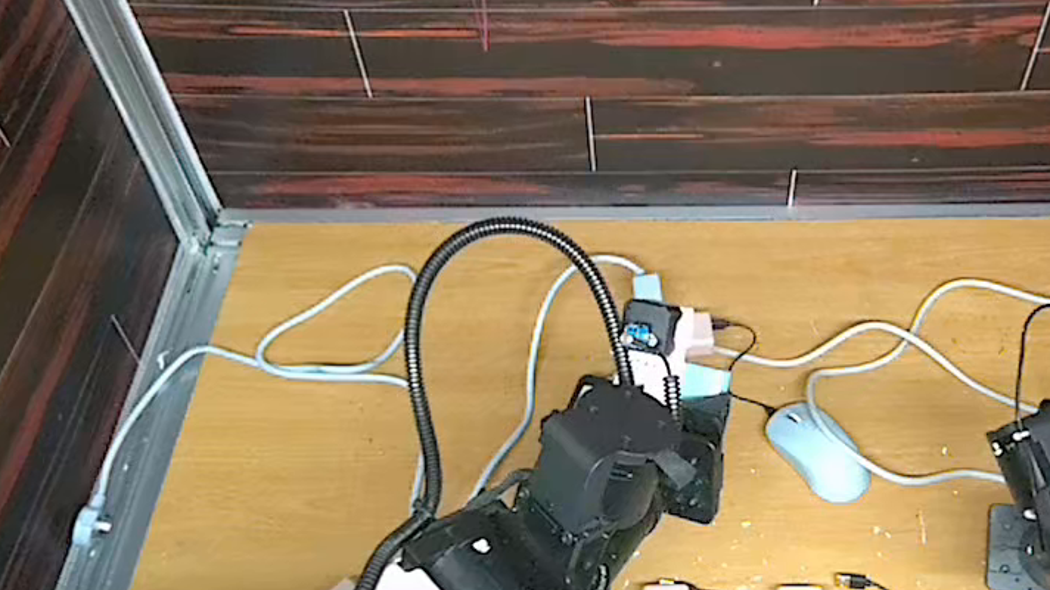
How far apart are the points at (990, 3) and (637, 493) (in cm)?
68.6
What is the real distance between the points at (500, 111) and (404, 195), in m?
0.19
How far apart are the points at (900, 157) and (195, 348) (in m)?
0.78
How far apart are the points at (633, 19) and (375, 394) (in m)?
0.45
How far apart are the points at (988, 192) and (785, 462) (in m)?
0.44
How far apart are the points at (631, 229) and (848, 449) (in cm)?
38.0
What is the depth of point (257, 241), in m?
1.22
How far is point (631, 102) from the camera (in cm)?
112.6
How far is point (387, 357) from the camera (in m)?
1.09
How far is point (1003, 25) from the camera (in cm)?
105.6
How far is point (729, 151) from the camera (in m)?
1.19
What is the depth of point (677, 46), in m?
1.07
